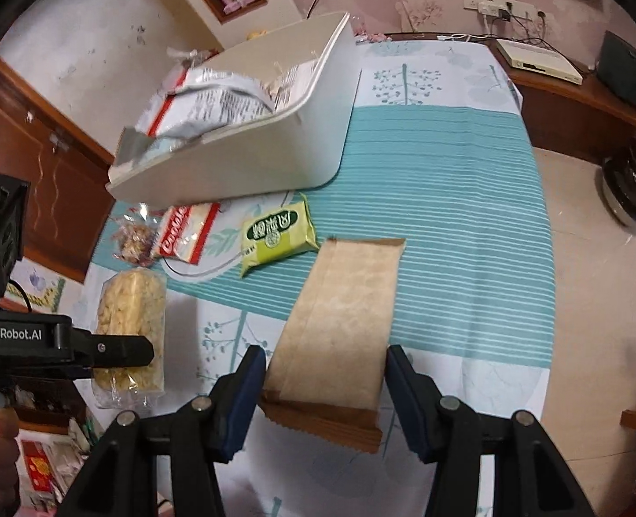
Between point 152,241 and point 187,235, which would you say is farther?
point 152,241

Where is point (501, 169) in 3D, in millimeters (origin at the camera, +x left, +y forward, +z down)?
(-145, 171, -75)

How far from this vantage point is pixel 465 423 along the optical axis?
2.25 inches

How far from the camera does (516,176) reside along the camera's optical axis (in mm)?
163

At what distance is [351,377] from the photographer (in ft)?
0.343

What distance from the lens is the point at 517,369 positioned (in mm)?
118

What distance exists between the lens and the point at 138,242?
26.8cm

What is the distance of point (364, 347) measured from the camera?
11.2cm

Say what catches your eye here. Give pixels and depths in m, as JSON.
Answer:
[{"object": "large silver-and-red bag", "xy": [200, 101], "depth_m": 0.162}, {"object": "tan brown-edged packet", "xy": [341, 321], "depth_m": 0.119}, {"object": "green wrapped snack", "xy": [277, 237], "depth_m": 0.198}, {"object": "white bin", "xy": [253, 153], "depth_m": 0.183}]

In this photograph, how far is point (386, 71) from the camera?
27.2 cm

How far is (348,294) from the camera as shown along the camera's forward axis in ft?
0.421

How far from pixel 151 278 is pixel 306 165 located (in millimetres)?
133

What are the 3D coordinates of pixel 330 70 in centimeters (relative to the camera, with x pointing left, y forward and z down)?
(-0.9, 17.5, -14.9)

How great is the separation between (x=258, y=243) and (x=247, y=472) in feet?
0.583

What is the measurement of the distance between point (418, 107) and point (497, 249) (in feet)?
0.539

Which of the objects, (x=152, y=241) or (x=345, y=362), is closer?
(x=345, y=362)

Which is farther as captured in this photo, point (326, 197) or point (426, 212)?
point (326, 197)

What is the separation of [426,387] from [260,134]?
0.548ft
